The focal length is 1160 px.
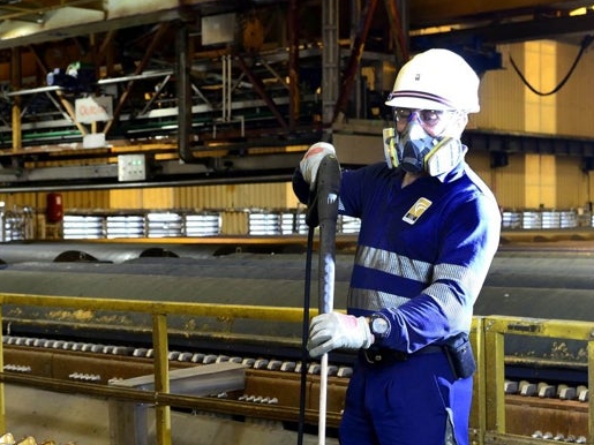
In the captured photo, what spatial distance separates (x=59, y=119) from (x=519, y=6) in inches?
205

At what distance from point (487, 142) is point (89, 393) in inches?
747

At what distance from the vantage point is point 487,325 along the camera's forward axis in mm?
3986

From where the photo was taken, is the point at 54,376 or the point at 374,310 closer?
the point at 374,310

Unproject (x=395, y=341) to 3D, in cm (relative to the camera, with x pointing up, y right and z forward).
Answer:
(-33, 27, 324)

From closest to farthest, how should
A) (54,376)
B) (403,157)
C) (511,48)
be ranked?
(403,157)
(54,376)
(511,48)

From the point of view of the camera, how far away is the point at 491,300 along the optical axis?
607 centimetres

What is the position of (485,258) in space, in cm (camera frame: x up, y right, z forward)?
(-11, 56, 352)

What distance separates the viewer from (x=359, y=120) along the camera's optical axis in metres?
9.61

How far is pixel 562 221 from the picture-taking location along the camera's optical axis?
1038 inches

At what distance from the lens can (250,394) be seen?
235 inches

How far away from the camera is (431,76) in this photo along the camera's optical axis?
11.3 feet

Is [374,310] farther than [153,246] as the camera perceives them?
No

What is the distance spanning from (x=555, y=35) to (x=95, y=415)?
218 inches

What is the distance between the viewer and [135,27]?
37.8 ft

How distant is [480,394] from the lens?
158 inches

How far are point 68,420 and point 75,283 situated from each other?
4.18 feet

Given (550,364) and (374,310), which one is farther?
(550,364)

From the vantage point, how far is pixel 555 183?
2624 centimetres

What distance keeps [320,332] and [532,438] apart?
122 centimetres

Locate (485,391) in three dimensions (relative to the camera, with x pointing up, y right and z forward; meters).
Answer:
(-0.58, 0.65, 4.01)

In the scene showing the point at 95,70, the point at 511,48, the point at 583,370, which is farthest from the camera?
the point at 511,48

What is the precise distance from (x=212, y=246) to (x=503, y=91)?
36.9 feet
